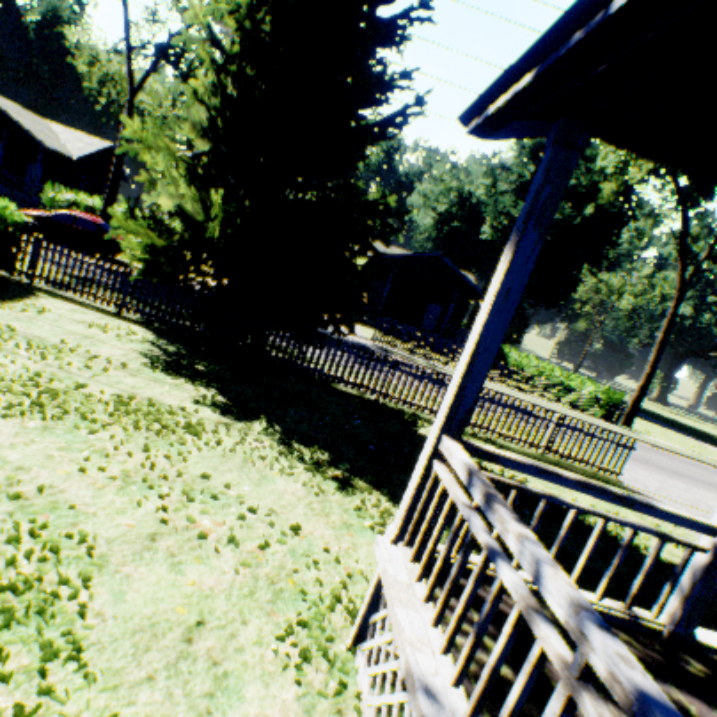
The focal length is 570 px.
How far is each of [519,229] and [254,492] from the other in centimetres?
462

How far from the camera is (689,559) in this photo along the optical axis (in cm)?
497

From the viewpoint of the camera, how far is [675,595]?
509cm

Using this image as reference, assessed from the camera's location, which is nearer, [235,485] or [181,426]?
[235,485]

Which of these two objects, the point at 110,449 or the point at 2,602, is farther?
the point at 110,449

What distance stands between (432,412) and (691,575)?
11.3m

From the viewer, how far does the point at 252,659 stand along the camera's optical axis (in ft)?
13.8

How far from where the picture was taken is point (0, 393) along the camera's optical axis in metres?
7.16

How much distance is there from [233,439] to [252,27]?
8.64 metres

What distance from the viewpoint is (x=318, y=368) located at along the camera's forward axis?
56.9 feet

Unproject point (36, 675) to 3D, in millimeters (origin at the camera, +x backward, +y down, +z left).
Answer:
(-3295, 2016, 2048)

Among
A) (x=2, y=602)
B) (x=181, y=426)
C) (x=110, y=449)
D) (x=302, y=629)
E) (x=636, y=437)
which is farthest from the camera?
(x=636, y=437)

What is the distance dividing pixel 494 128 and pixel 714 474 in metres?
28.6

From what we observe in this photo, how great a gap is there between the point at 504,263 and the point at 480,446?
4.68 feet

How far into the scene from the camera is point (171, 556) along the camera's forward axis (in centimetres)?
510

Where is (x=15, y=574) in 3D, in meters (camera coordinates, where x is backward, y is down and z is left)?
(-4.07, 1.68, 2.68)

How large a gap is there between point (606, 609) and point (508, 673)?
5.88ft

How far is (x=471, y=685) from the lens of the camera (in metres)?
3.33

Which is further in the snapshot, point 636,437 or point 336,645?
point 636,437

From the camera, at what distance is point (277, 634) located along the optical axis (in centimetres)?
453

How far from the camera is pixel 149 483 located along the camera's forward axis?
6333 mm

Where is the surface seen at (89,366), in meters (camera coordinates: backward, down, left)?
(-9.55, 0.15, 4.76)

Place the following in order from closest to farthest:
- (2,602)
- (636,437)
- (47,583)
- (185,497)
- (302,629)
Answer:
(2,602), (47,583), (302,629), (185,497), (636,437)
